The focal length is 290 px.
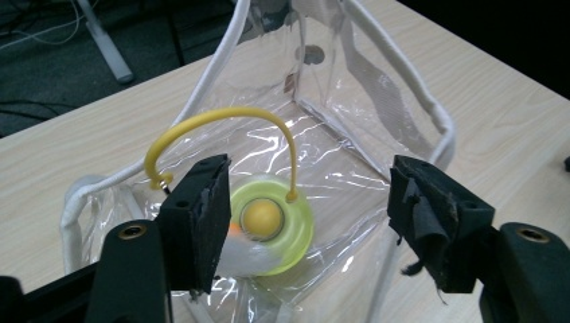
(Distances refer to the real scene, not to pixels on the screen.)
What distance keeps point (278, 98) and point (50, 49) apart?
5.390 feet

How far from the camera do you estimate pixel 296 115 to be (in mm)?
382

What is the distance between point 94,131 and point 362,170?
0.331 metres

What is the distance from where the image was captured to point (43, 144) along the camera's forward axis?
1.132 feet

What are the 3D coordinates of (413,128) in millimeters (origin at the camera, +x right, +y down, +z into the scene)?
(78, -20, 177)

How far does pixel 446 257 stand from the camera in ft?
0.237

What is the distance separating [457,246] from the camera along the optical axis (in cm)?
7.1

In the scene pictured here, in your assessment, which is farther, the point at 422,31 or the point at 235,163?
the point at 422,31

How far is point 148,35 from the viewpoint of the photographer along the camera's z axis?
1.531m

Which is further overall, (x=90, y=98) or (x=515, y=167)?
(x=90, y=98)

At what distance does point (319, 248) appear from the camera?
0.290m

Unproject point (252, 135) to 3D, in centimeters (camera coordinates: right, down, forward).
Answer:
(-4.1, -3.3, 36.0)

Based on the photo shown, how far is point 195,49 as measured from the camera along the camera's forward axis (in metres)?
1.456

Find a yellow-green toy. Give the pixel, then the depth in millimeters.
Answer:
[269,224], 245 millimeters

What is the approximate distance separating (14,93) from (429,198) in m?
1.732

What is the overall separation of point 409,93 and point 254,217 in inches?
5.96

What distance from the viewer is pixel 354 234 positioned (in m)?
0.301
